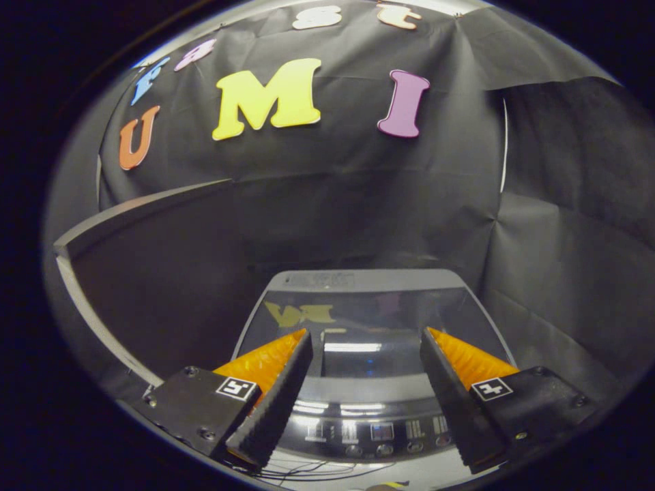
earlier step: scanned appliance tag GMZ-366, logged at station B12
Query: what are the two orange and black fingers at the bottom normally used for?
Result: gripping and picking things up
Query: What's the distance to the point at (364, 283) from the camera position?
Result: 14 inches from the camera.
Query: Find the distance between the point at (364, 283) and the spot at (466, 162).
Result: Around 22 inches, point to point.
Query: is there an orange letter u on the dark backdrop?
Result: yes
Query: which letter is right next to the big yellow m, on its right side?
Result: the purple i
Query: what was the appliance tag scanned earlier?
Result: GMZ-366
